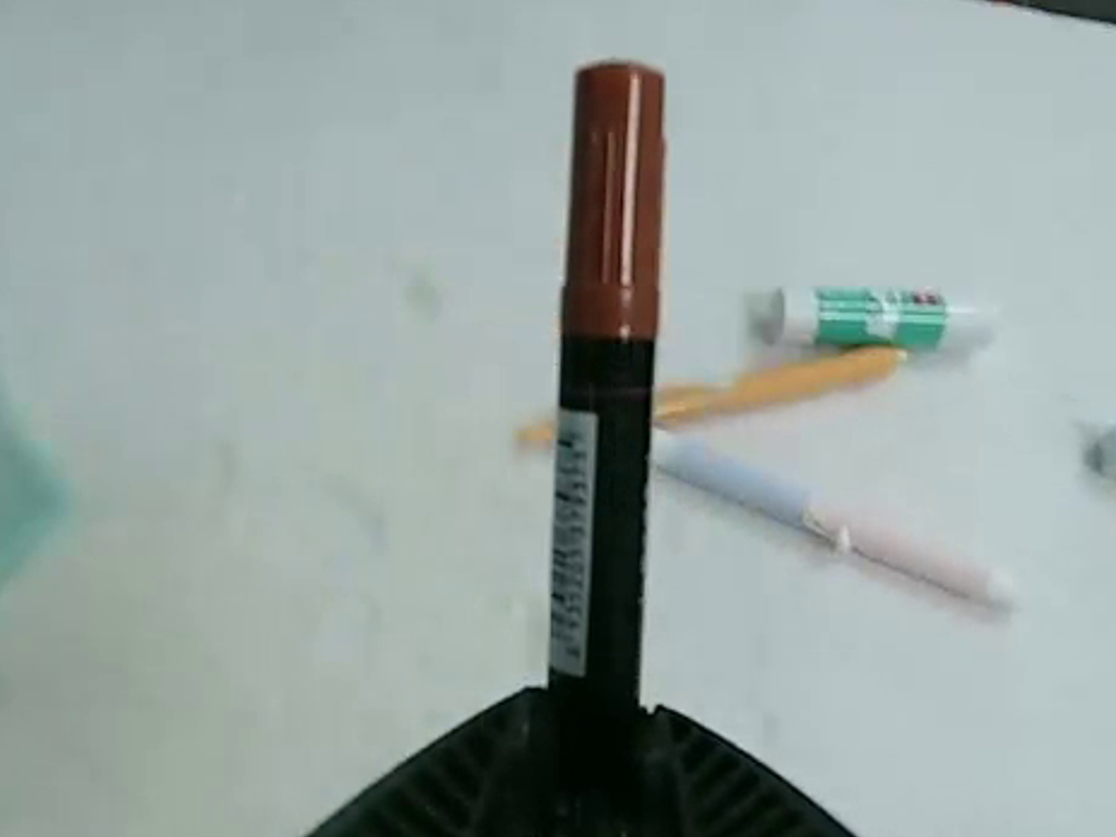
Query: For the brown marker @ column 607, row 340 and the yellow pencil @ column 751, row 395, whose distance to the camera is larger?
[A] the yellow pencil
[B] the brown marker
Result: A
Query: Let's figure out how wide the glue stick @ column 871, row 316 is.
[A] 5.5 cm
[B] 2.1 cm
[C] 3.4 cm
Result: B
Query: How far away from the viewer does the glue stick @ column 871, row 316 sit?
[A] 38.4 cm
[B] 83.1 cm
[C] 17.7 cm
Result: A
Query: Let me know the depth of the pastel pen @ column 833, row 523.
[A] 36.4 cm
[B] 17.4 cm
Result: A
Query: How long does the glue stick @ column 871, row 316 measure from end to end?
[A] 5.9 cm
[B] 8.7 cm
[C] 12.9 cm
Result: B
